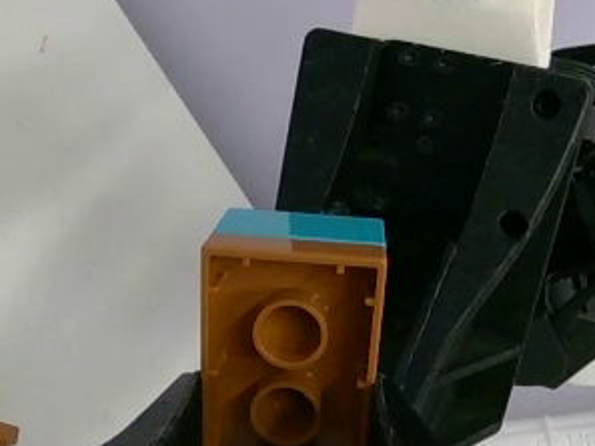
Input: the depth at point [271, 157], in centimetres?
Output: Approximately 76.7 cm
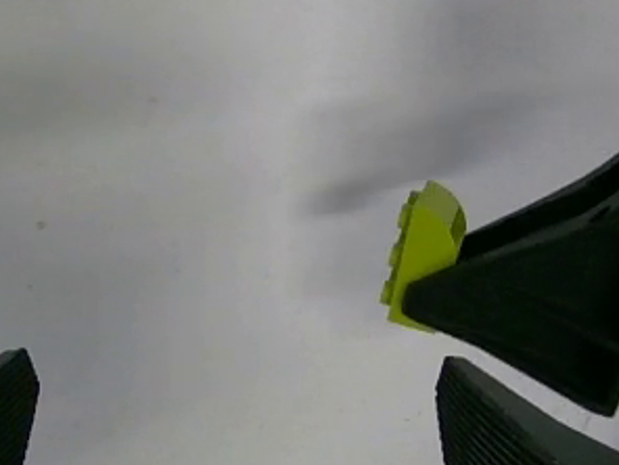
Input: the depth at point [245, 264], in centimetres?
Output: Approximately 35.7 cm
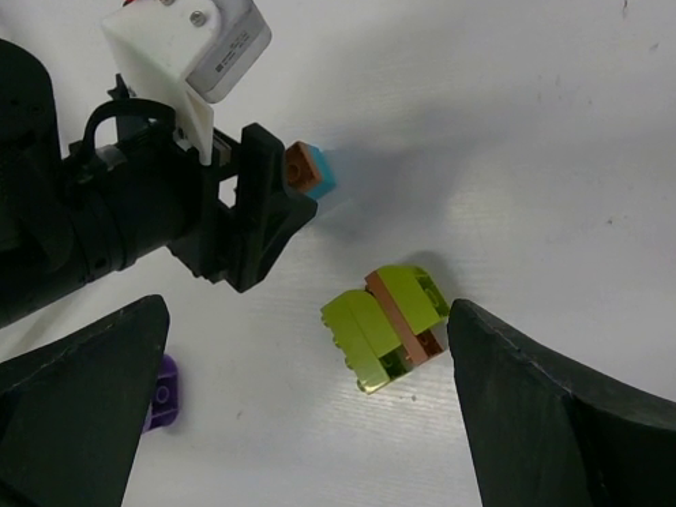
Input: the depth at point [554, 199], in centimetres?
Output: Approximately 31.8 cm
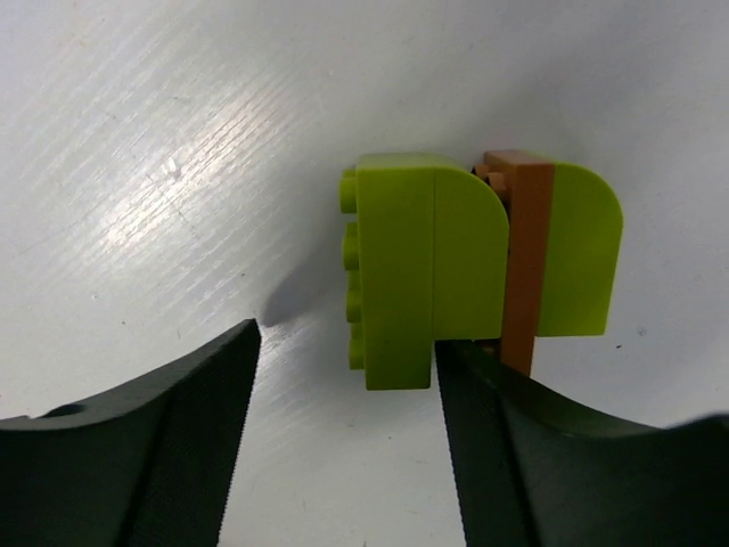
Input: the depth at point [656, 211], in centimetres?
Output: Approximately 13.7 cm
